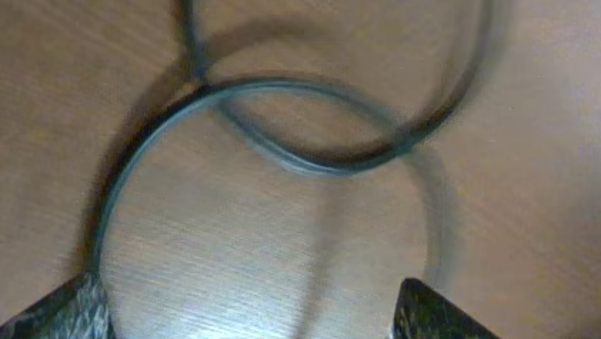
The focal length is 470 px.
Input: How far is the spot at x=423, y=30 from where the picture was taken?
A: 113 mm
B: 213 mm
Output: B
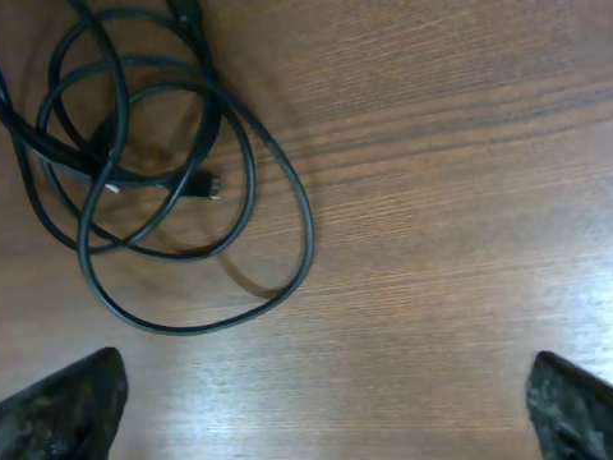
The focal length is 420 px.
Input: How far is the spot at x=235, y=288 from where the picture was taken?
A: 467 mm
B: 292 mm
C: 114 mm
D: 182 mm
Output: B
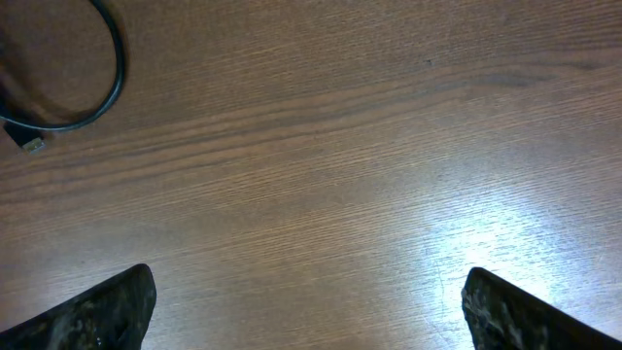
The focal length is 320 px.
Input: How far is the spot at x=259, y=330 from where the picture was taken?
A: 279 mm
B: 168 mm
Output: A
